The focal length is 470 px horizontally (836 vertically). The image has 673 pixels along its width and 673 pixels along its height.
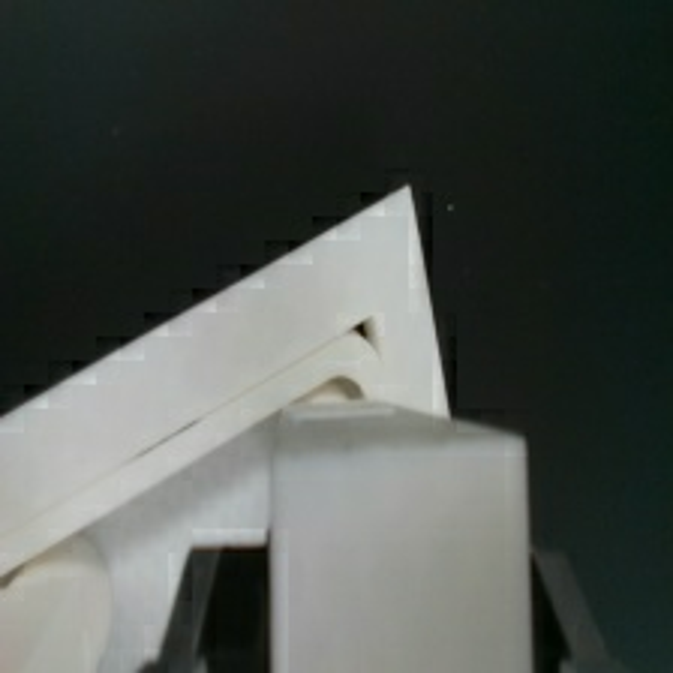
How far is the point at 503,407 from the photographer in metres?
0.20

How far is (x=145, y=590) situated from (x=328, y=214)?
4.32 inches

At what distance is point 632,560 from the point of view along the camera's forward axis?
0.22 metres

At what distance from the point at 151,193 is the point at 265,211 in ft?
0.14

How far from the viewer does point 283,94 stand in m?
0.19

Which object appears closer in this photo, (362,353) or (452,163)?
(362,353)

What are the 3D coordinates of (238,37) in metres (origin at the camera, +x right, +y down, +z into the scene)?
(-0.039, -0.064, 0.183)

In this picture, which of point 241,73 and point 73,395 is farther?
point 241,73

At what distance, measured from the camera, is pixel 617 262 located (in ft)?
0.68

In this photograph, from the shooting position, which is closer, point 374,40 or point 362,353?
point 362,353

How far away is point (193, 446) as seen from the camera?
16.0 centimetres

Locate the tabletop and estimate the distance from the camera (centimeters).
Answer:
[286,362], 16.3 centimeters

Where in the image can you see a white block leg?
[392, 527]

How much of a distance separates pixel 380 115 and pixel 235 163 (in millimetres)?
58

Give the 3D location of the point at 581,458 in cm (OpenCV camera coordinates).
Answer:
(10.6, 3.2, 21.1)

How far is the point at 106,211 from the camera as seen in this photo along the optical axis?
17.9 cm

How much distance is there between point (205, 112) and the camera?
182 mm

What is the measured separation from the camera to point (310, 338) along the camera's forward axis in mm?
164

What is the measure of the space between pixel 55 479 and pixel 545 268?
192 mm
